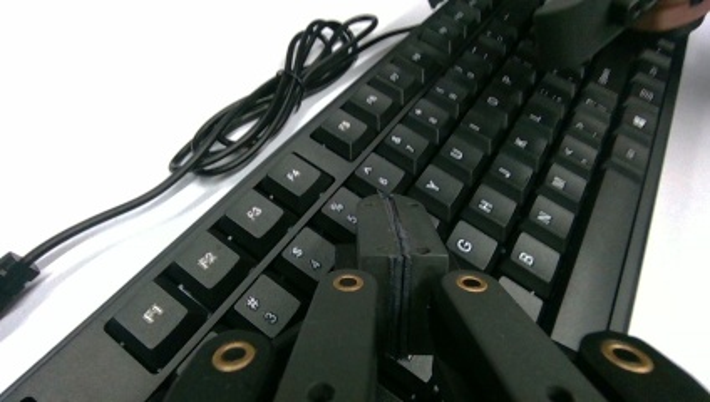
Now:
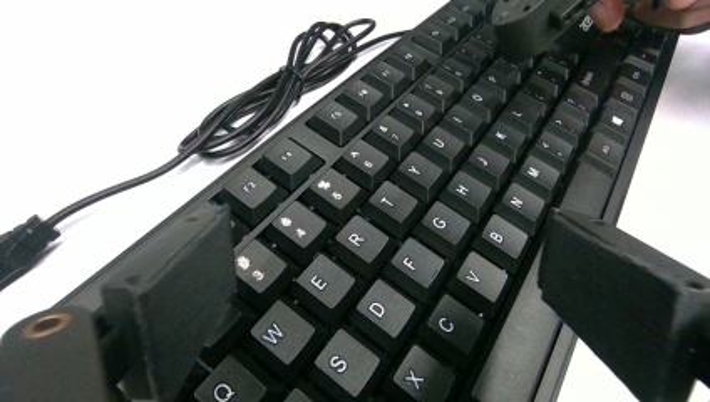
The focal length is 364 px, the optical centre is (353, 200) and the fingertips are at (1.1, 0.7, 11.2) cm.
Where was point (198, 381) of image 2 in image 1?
out of view
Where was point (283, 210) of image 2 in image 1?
[293, 237]
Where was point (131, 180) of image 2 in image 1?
[119, 206]
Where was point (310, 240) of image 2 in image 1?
[325, 272]
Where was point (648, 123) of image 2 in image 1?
[669, 123]
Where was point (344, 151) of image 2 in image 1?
[355, 166]
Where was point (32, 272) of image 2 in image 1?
[8, 319]
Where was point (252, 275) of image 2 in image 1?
[263, 318]
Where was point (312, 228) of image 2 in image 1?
[326, 258]
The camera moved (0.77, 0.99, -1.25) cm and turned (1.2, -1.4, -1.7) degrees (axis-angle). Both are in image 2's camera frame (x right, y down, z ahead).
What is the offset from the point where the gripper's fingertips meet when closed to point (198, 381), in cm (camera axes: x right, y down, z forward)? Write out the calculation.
Match in image 1: out of view, so can't triangulate
Depth by eye ≈ 9.3 cm
Right of the camera = (x − centre x) × depth ÷ focal length = (198 − 353) × 9.3 ÷ 364 = -4.0 cm
Down from the camera = (y − centre y) × depth ÷ focal length = (381 − 200) × 9.3 ÷ 364 = 4.6 cm
From the fingertips = (right, down, depth) − fingertips = (-4.0, 4.6, 9.3) − (1.1, 0.7, 11.2) = (-5.1, 3.9, -1.9) cm
If I closed now, would that point be between the fingertips? no
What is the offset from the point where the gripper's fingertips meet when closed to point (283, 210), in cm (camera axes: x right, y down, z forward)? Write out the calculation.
Match in image 1: (293, 237)
Lens distortion: small
Corrected for the turn = (293, 237) rotated by (-1.2, 1.4, 1.7) degrees = (301, 243)
Shift in y = 243 − 210 = 33 px
Pixels from centre = 243 − 200 = 43 px
Depth = (focal length × move down − pixels from centre × move ahead) ÷ shift = (364 × 0.99 − 43 × (-1.25)) ÷ 33 = (360.36 − (-53.75)) ÷ 33 = 414.11 ÷ 33 = 12.5 cm
Right of the camera = (x − centre x) × depth ÷ focal length = (283 − 353) × 12.5 ÷ 364 = -2.4 cm
Down from the camera = (y − centre y) × depth ÷ focal length = (210 − 200) × 12.5 ÷ 364 = 0.3 cm
From the fingertips = (right, down, depth) − fingertips = (-2.4, 0.3, 12.5) − (1.1, 0.7, 11.2) = (-3.5, -0.4, 1.3) cm
If I closed now, would that point be between the fingertips? maybe
